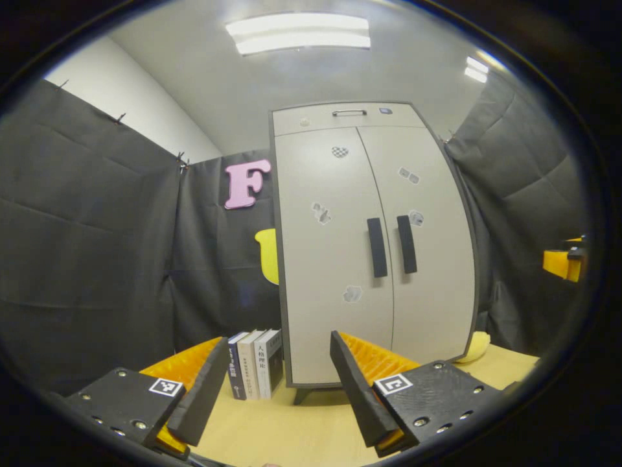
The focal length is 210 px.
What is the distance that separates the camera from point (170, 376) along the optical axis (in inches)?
2.56

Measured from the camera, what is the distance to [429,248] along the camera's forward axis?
47.9cm

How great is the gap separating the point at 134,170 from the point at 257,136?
2.26 metres

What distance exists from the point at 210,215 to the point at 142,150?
66.7cm

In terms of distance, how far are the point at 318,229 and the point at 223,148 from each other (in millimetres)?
3066

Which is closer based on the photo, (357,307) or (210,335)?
(357,307)

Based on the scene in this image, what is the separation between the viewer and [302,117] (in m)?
0.62

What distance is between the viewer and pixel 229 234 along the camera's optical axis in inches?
44.72

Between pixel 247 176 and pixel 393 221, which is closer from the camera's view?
pixel 393 221

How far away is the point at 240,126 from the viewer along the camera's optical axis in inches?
93.75

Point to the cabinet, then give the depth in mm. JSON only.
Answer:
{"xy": [343, 260], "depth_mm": 496}

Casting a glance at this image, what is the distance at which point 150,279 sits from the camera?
83.5 centimetres

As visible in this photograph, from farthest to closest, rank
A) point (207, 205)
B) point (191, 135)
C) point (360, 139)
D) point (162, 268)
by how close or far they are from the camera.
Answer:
point (191, 135) > point (207, 205) > point (162, 268) > point (360, 139)

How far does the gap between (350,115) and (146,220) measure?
114.7cm

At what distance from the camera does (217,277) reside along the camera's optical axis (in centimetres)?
106.8

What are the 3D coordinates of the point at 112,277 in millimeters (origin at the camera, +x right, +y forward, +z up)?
(-873, 583, -230)

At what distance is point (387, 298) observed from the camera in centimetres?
46.2

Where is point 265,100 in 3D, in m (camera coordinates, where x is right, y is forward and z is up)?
(-0.464, 1.990, 1.835)

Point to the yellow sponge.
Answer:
(476, 347)
